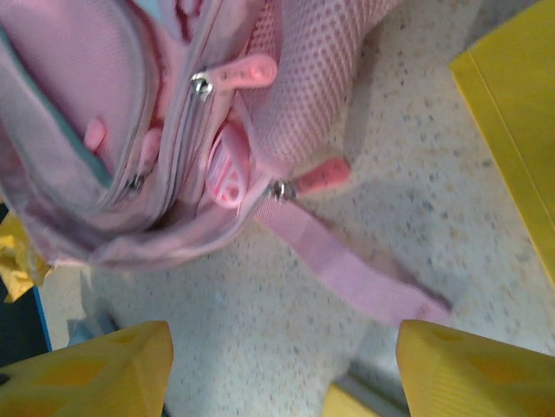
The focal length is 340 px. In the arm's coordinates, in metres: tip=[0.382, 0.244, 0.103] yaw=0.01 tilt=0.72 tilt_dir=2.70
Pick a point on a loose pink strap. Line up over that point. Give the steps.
Loose pink strap: pixel (347, 265)
Spot straight below the gripper: (399, 259)
Offset right in the image ~ -0.025 m
Offset up in the image ~ -0.007 m
Image right, in the arm's axes = (cos(yaw), sin(yaw)) = (cos(0.01), sin(0.01)) = (1.000, 0.010)
Image up, in the arm's axes = (-sin(yaw), cos(yaw)) = (-0.010, 1.000)
Move = offset right * image right + offset up * image up = -0.025 * (1.000, 0.010) + (-0.007) * (-0.010, 1.000) = (-0.025, -0.007) m
Goal = tip + move = (0.382, 0.244) + (-0.025, -0.007) = (0.357, 0.237) m
Length of the move = sqrt((-0.025)**2 + (-0.007)**2) = 0.026 m
Lined up before the move (within 0.02 m)? 0.026 >= 0.02, so no
